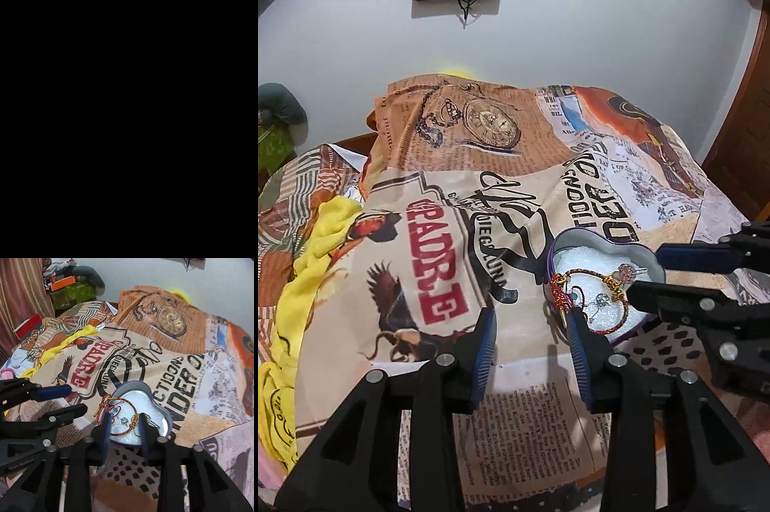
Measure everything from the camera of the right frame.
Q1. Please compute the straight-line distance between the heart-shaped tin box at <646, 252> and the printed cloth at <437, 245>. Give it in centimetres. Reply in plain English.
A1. Between the heart-shaped tin box at <646, 252> and the printed cloth at <437, 245>, the distance is 18.0 cm.

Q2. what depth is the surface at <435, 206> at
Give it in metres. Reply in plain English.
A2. Looking through the camera, the surface at <435, 206> is about 0.237 m away.

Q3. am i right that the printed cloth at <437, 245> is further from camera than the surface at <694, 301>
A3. Yes.

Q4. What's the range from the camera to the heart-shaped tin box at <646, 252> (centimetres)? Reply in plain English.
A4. Seen from the camera, the heart-shaped tin box at <646, 252> lies at a depth of 18.8 cm.

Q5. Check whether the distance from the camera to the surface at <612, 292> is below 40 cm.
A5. Yes.

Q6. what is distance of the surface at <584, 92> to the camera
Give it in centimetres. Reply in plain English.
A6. From the viewpoint of this photo, the surface at <584, 92> is 57.6 cm away.

